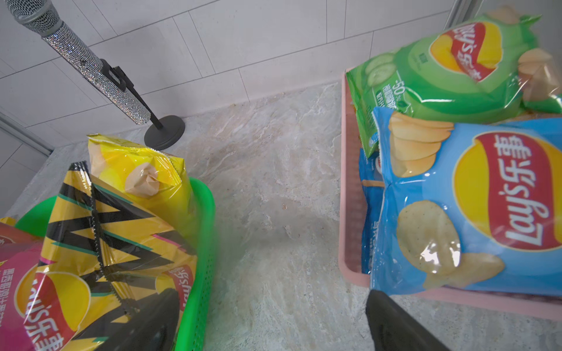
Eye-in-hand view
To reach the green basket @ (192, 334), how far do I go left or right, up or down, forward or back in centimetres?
left by 8.6 cm, down by 13.5 cm and forward by 5.7 cm
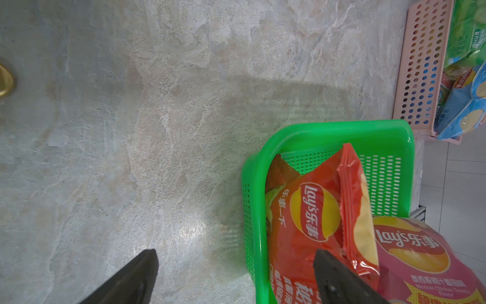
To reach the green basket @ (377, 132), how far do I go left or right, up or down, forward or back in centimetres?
right by 21.7 cm, up by 0.5 cm and forward by 18.8 cm
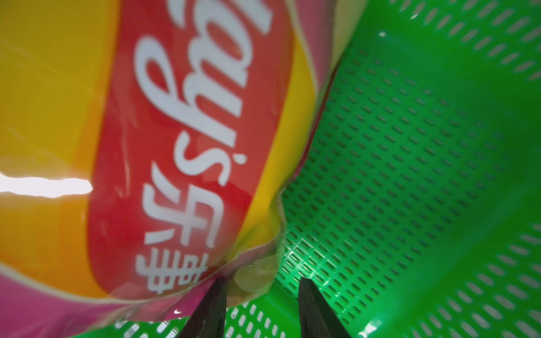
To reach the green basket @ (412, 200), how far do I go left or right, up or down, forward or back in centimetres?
right by 10.2 cm, up by 1.8 cm and forward by 4.8 cm
